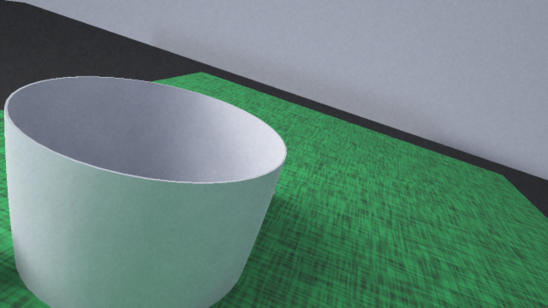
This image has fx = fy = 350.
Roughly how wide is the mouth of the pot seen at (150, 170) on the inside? 21 cm.
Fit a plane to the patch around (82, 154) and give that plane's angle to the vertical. 3°.
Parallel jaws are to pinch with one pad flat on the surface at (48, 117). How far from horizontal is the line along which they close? 2°.
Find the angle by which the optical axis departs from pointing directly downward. 69°.
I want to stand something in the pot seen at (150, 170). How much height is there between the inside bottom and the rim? 12 cm.
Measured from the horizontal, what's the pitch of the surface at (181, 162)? 86°.
